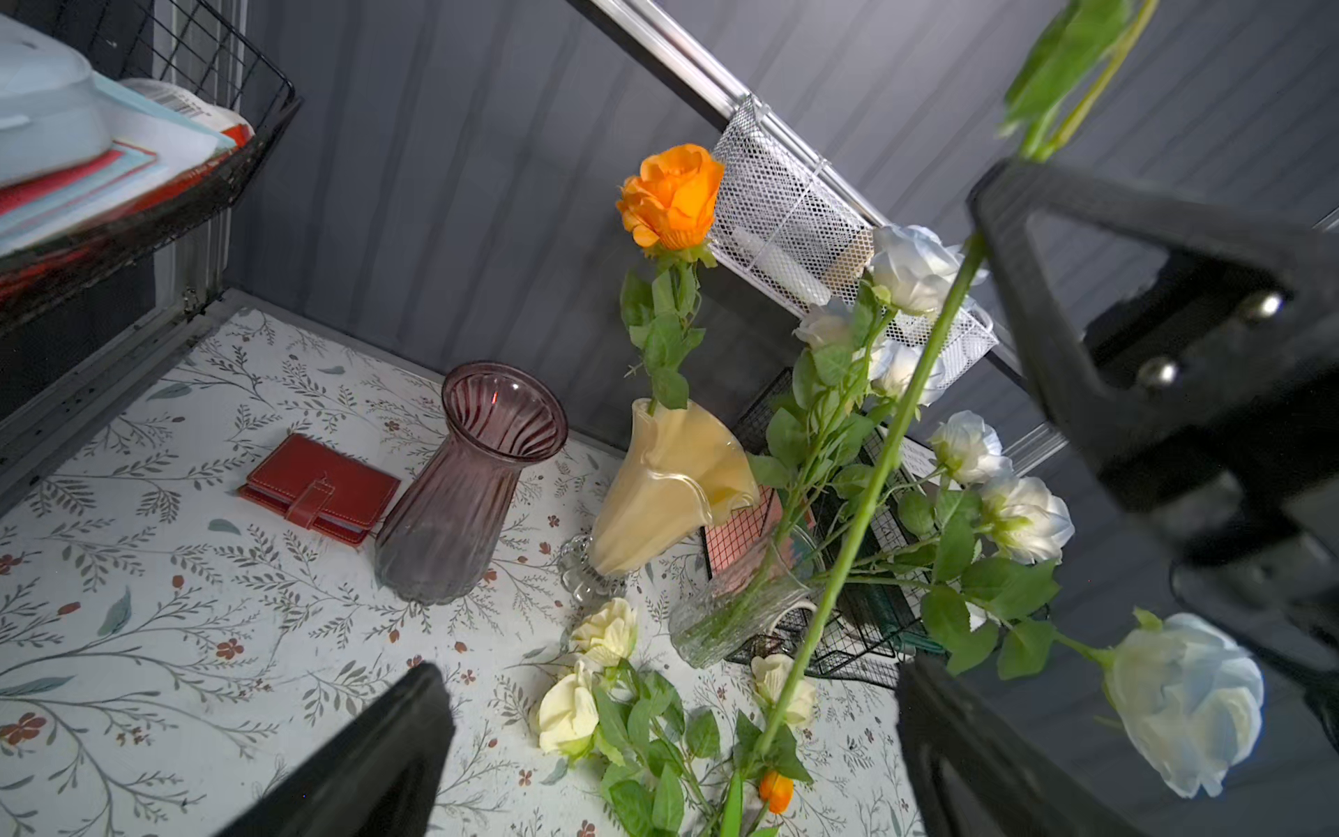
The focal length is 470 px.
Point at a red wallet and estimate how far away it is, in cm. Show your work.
Location: (328, 492)
Endpoints: (301, 526), (335, 450)
Size in pixels = sqrt((335 - 301)^2 + (526 - 450)^2) = 83 px
Physical size: about 7.5 cm
Depth = focal length * physical size / size in pixels = 470 * 7.5 / 83 = 42.5 cm
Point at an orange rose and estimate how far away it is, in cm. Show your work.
Location: (667, 204)
Endpoints: (623, 187), (714, 205)
Size in pixels = sqrt((714 - 623)^2 + (205 - 187)^2) = 93 px
Physical size: about 6.5 cm
Depth = focal length * physical size / size in pixels = 470 * 6.5 / 93 = 32.8 cm
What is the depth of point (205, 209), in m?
0.247
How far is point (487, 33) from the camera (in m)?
0.430
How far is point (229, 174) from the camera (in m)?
0.247
